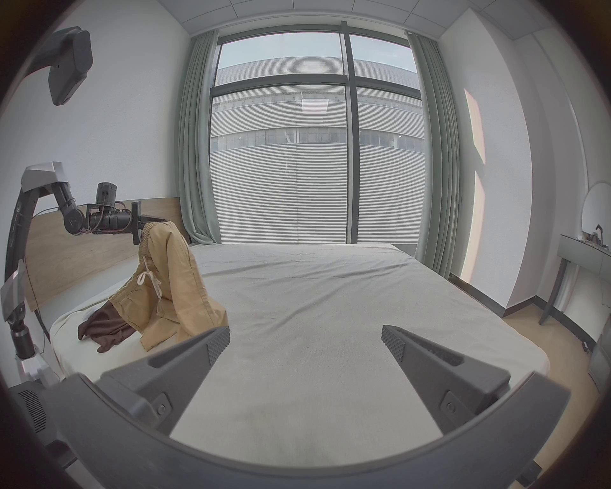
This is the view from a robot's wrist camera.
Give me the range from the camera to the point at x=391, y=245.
1.40 metres
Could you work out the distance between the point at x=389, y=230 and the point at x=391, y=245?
0.16 metres
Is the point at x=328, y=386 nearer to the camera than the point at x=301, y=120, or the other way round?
the point at x=328, y=386
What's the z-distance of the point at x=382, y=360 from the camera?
0.35 metres
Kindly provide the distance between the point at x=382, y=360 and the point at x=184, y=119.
2.13 metres
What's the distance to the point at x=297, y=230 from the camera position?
1.61 metres
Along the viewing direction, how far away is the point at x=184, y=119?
1.10 metres
